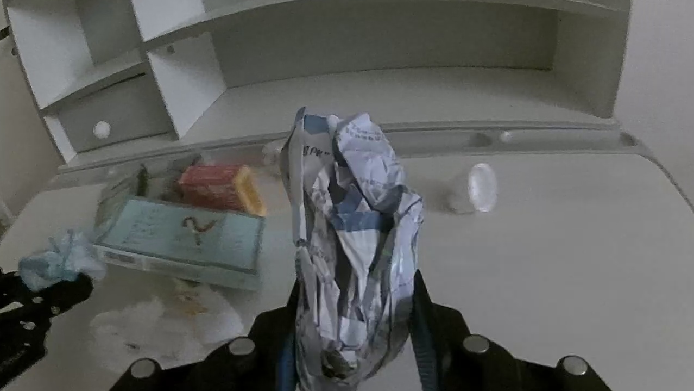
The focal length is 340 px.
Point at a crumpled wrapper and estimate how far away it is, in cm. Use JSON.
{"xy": [357, 249], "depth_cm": 9.5}
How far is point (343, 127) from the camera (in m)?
0.107
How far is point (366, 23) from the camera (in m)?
0.418
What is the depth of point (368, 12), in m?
0.406
